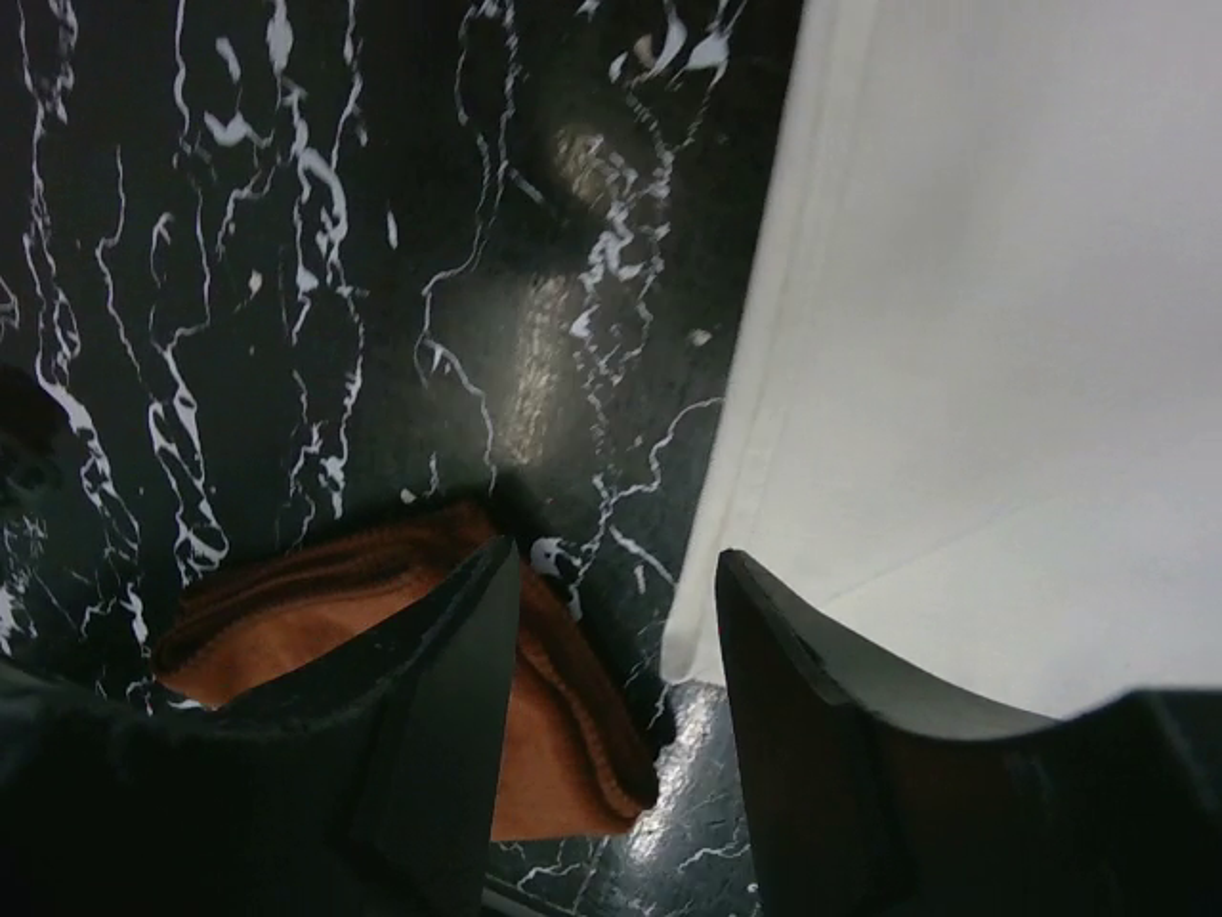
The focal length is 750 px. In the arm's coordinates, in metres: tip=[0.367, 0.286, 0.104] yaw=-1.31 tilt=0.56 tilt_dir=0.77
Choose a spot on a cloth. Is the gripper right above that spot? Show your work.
Cloth: at (579, 774)
Spot straight below the gripper: (699, 419)
Offset right in the picture ~ -0.034 m
Offset up in the picture ~ -0.130 m
Picture right, in the arm's axes = (cos(yaw), sin(yaw)) = (cos(-1.31), sin(-1.31)) = (0.258, -0.966)
Picture up, in the arm's axes = (-sin(yaw), cos(yaw)) = (0.966, 0.258)
Move = offset right * picture right + offset up * picture up = -0.034 * (0.258, -0.966) + (-0.130) * (0.966, 0.258) = (-0.134, -0.001) m
New position = tip + move = (0.367, 0.286) + (-0.134, -0.001) = (0.233, 0.285) m
Distance to move = sqrt((-0.134)**2 + (-0.001)**2) = 0.134 m
Lined up (within 0.02 m)? 0.134 >= 0.02, so no
